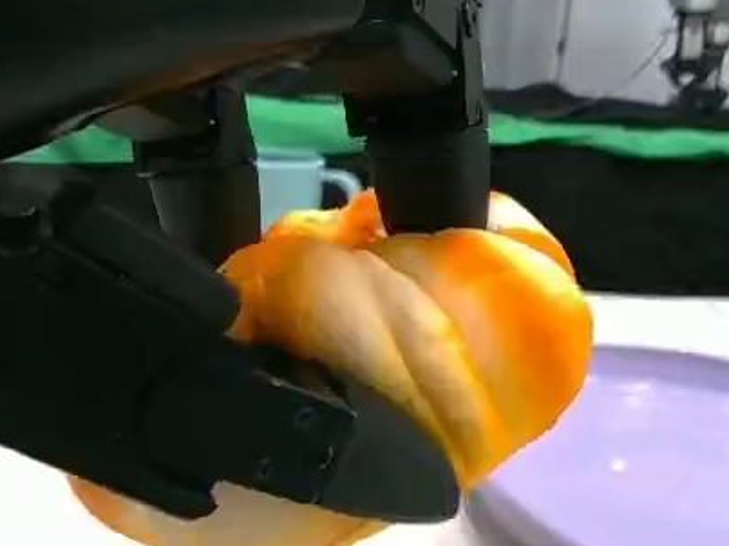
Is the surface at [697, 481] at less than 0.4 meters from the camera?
Yep.
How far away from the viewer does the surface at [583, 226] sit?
It's about 0.794 meters away.
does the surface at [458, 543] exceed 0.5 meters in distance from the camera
Nope.
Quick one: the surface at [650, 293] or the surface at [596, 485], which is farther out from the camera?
The more distant is the surface at [650, 293].
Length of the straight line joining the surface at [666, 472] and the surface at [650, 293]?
The distance is about 0.546 meters.
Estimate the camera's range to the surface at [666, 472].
Close to 0.289 meters.
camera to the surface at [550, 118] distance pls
Roughly 1.057 meters.
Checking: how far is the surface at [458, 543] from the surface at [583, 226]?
Around 0.607 meters, point to point.
